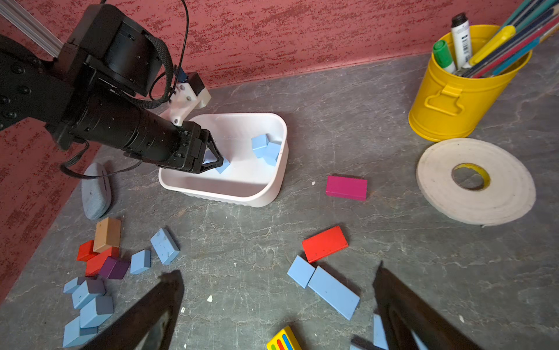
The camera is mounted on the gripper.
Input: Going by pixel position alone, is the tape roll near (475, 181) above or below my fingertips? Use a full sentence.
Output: In the photo, the tape roll near (475, 181) is above the fingertips.
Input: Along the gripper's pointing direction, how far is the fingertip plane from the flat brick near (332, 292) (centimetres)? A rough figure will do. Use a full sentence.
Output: Projected onto the approach axis, the distance from the fingertips to the flat brick near (332, 292) comes to 10 centimetres.
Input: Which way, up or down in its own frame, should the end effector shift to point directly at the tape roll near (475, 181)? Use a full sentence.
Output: In the end effector's frame, pointing straight at the tape roll near (475, 181) requires the gripper to move down.
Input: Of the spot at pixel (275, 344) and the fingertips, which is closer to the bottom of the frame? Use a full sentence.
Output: The spot at pixel (275, 344) is nearer the bottom of the frame than the fingertips.
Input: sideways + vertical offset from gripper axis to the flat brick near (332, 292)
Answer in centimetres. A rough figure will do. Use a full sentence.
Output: To center the flat brick near (332, 292) on the tool axis, the gripper moves 7 centimetres to the right and 16 centimetres down.
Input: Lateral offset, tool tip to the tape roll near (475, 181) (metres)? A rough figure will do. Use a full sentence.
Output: The left-right offset of the tape roll near (475, 181) with respect to the end effector is 0.28 metres to the right.
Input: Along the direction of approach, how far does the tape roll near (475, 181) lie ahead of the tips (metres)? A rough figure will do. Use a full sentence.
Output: Depth-wise, along the approach, the tape roll near (475, 181) lies in front of the fingers by 0.18 metres.
